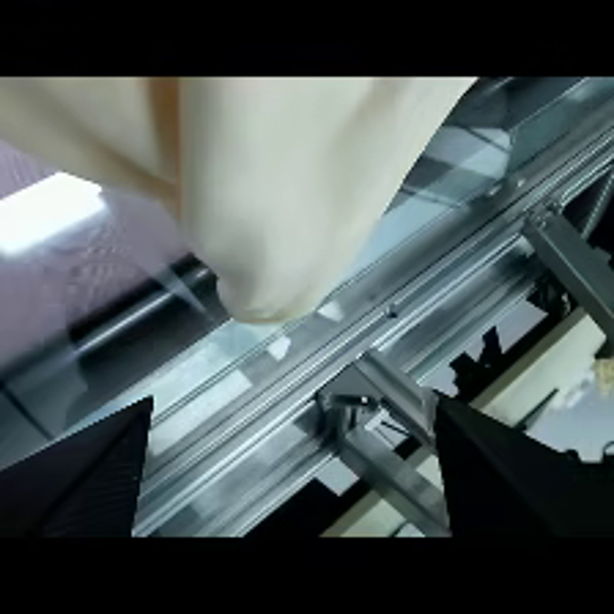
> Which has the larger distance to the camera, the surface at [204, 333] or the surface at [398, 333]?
the surface at [398, 333]
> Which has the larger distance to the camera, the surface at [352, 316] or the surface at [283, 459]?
the surface at [283, 459]
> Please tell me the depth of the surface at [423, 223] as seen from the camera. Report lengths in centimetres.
39.6 cm
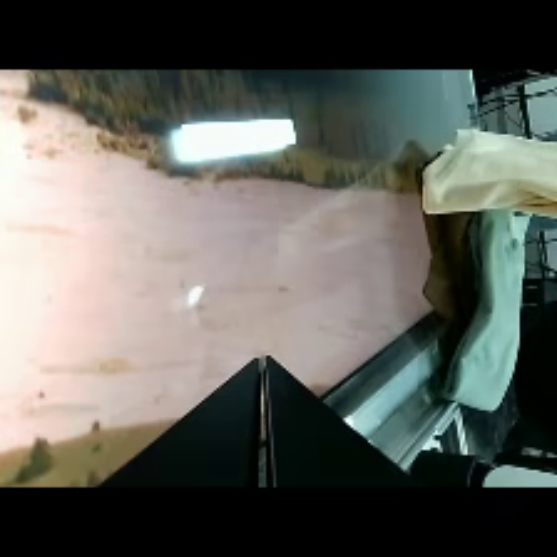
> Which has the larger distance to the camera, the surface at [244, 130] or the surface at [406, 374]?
the surface at [406, 374]
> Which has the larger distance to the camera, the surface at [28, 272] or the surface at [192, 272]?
the surface at [192, 272]
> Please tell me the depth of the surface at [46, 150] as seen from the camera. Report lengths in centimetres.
35.4 cm
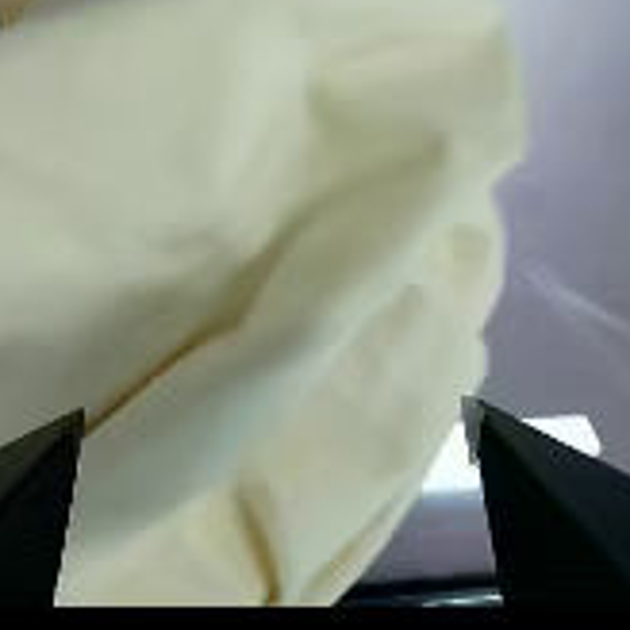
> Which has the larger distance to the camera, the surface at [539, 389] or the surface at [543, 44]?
the surface at [539, 389]
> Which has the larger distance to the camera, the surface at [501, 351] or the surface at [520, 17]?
the surface at [501, 351]
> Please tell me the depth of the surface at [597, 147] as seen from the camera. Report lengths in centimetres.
29.8 cm
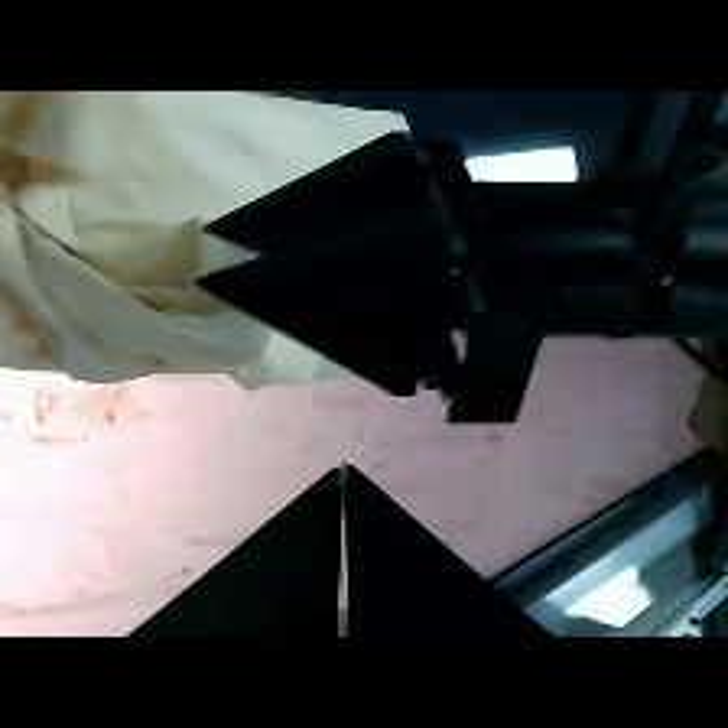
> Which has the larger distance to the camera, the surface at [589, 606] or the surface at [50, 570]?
the surface at [589, 606]
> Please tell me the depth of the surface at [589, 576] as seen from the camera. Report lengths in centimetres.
69.8 cm
